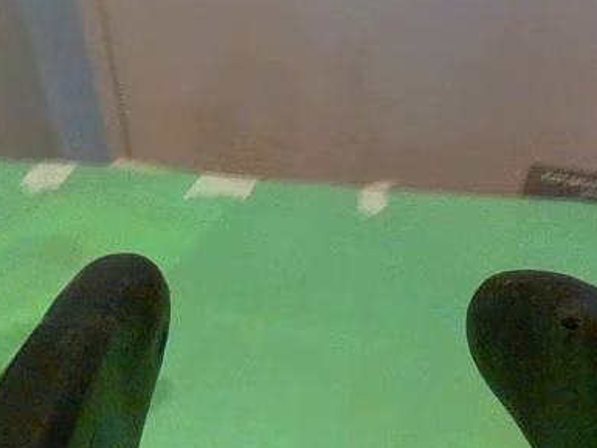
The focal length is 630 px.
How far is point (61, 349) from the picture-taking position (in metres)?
0.069

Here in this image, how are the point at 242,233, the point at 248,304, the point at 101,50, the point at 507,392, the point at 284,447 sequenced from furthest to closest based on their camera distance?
1. the point at 101,50
2. the point at 242,233
3. the point at 248,304
4. the point at 284,447
5. the point at 507,392

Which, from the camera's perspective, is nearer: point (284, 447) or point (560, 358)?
point (560, 358)

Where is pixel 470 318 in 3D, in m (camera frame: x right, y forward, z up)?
(0.029, 0.107, -0.016)

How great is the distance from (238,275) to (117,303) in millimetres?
287

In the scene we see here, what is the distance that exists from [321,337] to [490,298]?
22.8 cm

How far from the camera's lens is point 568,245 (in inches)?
15.63

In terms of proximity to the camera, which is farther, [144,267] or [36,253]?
[36,253]

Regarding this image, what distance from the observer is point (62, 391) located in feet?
0.205

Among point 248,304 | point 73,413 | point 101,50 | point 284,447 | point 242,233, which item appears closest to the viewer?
point 73,413

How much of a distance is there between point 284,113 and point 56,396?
0.804 m

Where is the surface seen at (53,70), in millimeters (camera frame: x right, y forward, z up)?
(-366, 926, 228)

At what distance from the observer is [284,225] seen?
1.372 feet

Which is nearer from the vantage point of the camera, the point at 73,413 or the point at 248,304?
the point at 73,413

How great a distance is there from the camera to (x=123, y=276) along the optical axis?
92 mm

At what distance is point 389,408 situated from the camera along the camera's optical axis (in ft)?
0.915

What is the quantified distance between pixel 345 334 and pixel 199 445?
0.322ft

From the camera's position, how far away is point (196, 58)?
850 mm

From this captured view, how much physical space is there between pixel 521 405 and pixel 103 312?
2.40 inches

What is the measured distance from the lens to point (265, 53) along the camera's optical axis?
32.20 inches

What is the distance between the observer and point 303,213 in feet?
1.418

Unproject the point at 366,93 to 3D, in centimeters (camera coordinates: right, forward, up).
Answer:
(8.3, 80.1, 16.4)

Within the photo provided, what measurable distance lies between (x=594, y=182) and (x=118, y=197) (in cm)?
35.5
